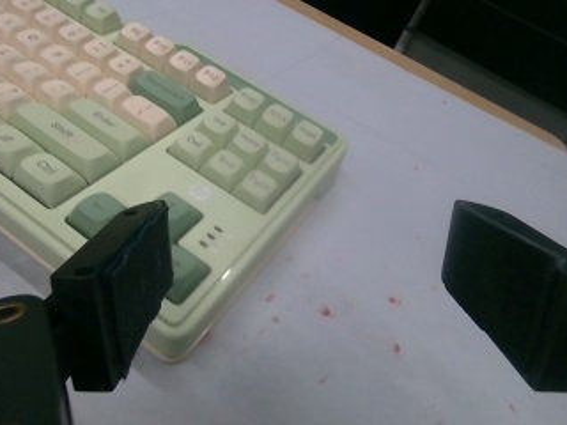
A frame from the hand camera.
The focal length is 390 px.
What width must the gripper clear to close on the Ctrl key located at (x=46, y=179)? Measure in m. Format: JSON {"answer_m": 0.023}
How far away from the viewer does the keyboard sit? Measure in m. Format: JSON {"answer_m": 0.179}
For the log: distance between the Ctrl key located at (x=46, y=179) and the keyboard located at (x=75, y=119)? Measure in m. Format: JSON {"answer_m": 0.042}
